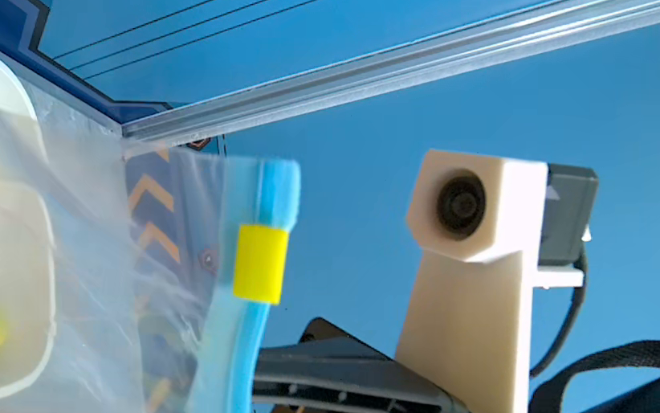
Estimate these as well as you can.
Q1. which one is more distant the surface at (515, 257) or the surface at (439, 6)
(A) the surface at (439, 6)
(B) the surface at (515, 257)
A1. A

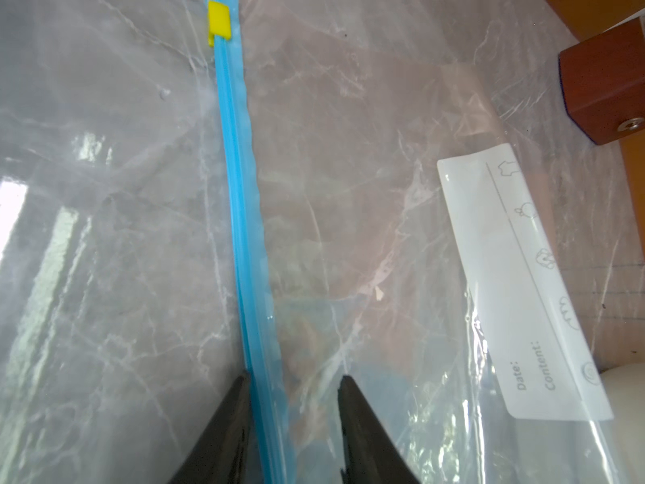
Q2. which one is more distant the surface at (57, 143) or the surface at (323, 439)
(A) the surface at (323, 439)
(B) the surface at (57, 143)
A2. A

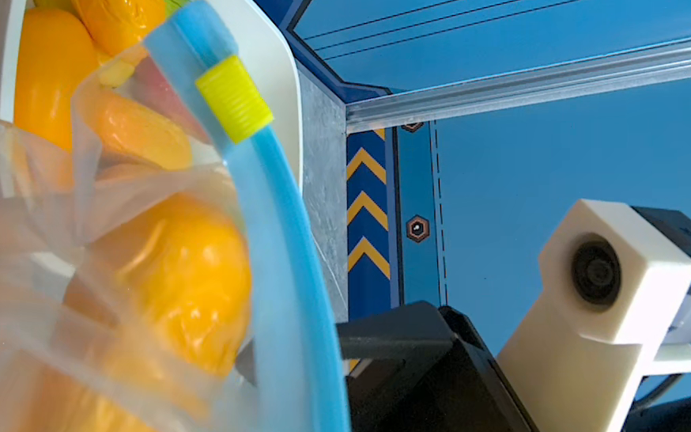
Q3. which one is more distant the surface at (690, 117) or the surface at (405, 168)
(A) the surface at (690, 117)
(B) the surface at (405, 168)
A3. B

